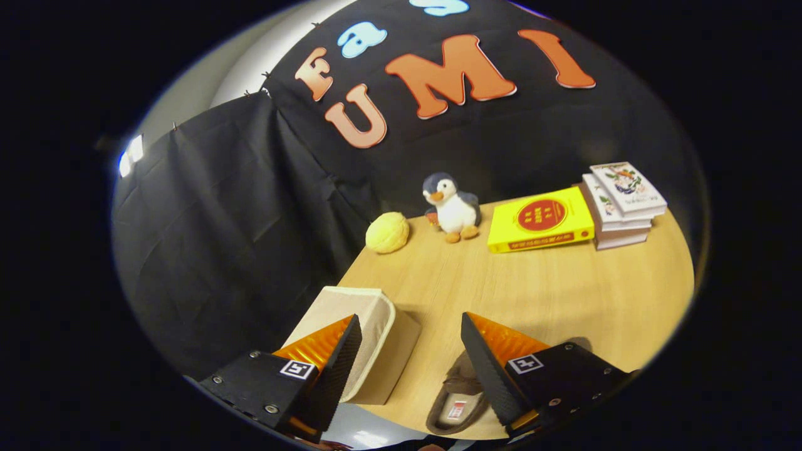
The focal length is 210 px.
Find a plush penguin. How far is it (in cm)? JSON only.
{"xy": [455, 204], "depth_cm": 58.8}
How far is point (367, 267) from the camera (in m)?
0.75
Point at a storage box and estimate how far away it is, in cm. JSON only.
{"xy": [391, 329], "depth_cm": 32.4}
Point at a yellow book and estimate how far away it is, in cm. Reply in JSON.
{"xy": [544, 220], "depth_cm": 42.5}
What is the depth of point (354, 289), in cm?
37.9
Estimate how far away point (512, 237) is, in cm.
45.3
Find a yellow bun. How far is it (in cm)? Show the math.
Location: (388, 230)
Opposite edges: (366, 233), (408, 233)
Apparent size = 408 − 366 = 42 px
Physical size ≈ 14.8 cm
Distance from the camera = focal length × physical size / apparent size = 210 × 14.8 / 42 = 74.0 cm
